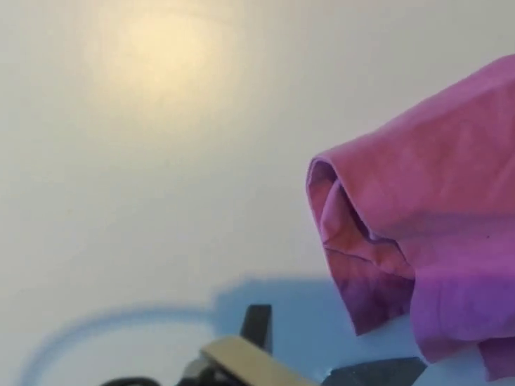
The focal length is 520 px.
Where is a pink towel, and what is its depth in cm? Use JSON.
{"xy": [485, 205], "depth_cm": 25.3}
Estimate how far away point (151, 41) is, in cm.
27.1
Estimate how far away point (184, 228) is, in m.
0.293
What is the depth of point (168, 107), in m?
0.279
